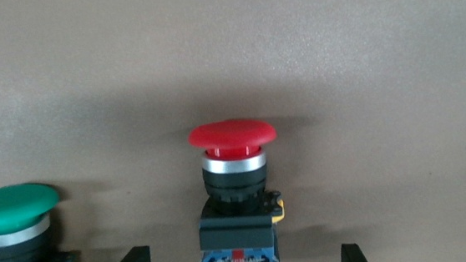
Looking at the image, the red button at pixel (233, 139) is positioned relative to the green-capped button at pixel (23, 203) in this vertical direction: up.
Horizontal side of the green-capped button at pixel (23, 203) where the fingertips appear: right
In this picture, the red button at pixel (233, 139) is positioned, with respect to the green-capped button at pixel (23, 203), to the right.
